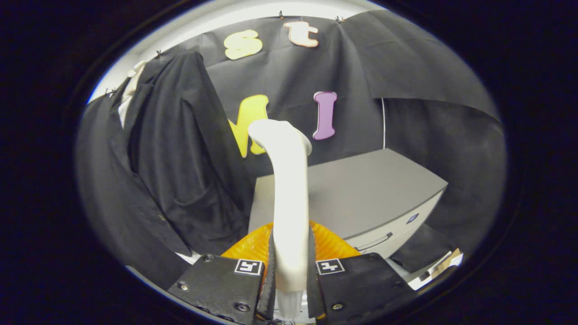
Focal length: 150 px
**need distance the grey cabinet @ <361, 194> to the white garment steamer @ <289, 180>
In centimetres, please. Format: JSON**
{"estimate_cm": 25.6}

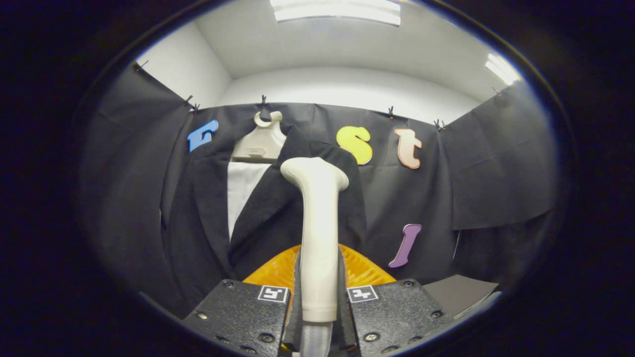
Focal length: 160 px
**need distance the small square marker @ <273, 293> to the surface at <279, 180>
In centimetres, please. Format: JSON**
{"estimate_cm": 21.1}

